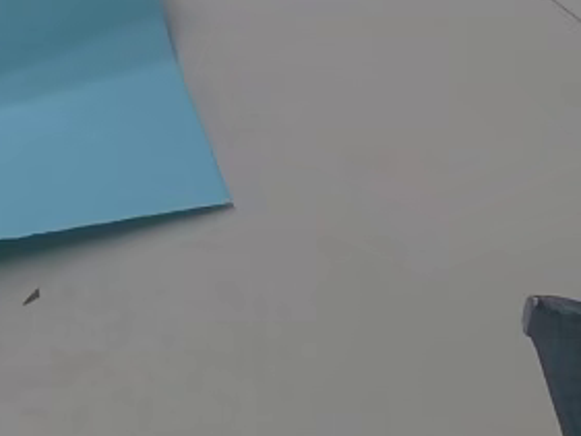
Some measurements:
Point x=249, y=344 is at a depth of 0.211 metres.
Of point x=571, y=67 and point x=85, y=393, the camera is closer to point x=85, y=393.
The camera sees point x=3, y=118 at a depth of 0.250 metres.
